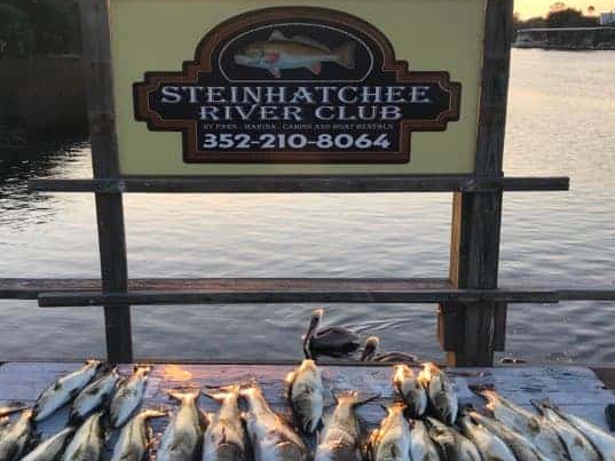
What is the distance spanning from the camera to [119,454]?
12.2ft

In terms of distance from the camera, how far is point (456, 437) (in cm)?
387

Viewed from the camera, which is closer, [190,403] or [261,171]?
[190,403]

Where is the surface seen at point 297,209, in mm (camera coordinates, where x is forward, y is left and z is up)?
(30272, 442, 865)

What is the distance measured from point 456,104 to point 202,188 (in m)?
2.01

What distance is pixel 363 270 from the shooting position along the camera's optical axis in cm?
2276

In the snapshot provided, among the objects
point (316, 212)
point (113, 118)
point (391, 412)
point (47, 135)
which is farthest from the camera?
point (47, 135)

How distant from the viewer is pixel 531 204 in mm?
30897

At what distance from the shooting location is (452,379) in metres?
4.76

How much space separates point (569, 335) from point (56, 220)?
2013 cm

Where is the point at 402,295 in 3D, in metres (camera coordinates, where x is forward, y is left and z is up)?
(5.46, -0.71, -0.49)

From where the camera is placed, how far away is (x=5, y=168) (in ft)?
119

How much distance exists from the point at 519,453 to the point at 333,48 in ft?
9.98

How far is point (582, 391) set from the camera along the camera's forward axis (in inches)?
184

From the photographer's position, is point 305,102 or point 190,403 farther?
point 305,102

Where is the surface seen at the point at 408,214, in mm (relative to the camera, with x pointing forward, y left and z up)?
(29112, -4023, 642)

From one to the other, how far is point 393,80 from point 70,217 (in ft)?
87.0

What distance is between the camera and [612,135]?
149ft

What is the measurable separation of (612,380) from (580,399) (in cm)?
107

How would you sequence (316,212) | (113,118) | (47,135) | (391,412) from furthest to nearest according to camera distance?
(47,135)
(316,212)
(113,118)
(391,412)

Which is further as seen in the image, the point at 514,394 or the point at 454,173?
the point at 454,173

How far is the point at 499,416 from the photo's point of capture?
4.21 m

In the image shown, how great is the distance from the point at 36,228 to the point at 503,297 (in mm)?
25246
